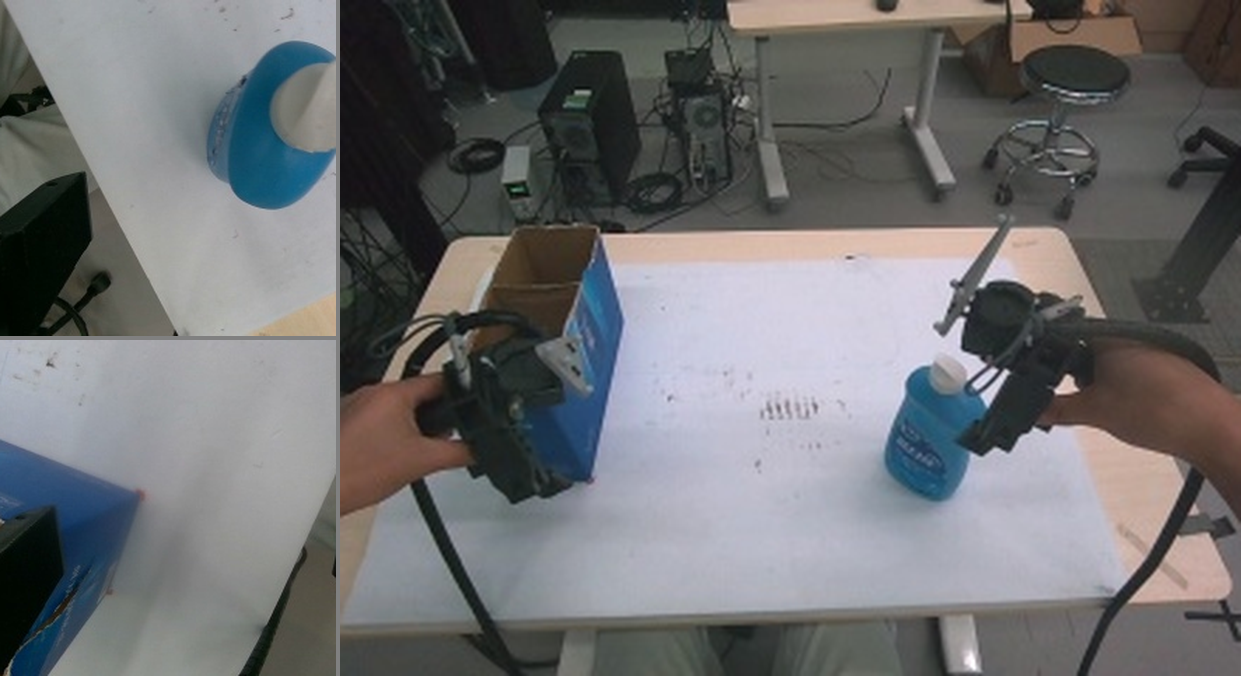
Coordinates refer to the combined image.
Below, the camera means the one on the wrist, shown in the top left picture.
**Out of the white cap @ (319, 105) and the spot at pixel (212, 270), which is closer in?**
The white cap @ (319, 105)

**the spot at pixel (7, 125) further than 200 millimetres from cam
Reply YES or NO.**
YES

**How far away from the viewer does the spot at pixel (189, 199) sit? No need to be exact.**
31 centimetres

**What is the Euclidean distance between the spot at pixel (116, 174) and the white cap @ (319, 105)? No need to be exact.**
23 centimetres

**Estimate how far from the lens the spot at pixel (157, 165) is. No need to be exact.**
31 centimetres

